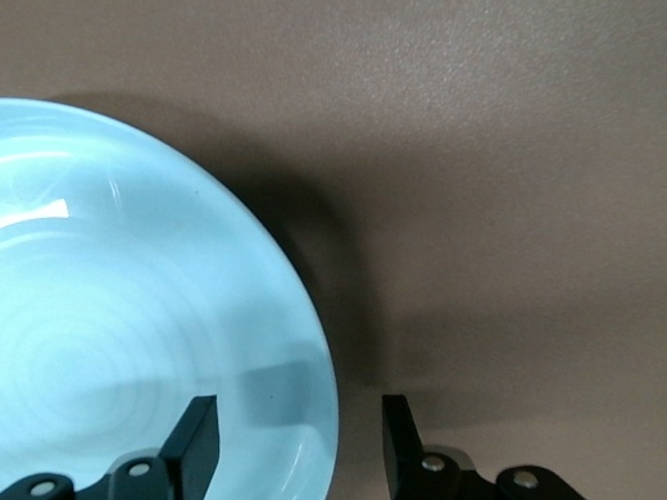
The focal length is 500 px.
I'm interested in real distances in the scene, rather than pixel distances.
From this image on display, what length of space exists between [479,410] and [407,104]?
0.328 ft

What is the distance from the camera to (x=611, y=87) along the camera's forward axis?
136 millimetres

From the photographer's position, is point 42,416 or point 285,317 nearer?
point 285,317

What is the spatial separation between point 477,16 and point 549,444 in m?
0.135

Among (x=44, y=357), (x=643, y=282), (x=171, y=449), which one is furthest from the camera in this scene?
(x=44, y=357)

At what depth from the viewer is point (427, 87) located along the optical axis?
14.1cm

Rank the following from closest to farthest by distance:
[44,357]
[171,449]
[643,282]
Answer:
[171,449], [643,282], [44,357]

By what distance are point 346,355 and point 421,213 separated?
52 mm

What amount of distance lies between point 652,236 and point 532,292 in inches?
1.48

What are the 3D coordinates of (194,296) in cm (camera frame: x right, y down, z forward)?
(-4.5, 1.5, 16.0)

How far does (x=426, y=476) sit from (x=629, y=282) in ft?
0.288

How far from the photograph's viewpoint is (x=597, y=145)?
0.460 feet

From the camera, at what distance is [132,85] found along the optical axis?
0.148 m

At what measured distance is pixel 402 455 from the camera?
12.2cm

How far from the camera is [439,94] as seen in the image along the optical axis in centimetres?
14.1

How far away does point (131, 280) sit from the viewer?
0.527 feet

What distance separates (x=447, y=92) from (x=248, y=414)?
0.119 meters

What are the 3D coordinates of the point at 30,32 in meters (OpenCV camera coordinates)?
(-0.091, -0.066, 0.146)

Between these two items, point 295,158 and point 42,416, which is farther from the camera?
point 42,416

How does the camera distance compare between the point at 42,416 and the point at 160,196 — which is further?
the point at 42,416

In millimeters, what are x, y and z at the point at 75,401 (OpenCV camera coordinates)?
(-91, 53, 173)

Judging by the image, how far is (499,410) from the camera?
0.531 ft

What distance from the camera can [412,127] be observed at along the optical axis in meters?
0.144
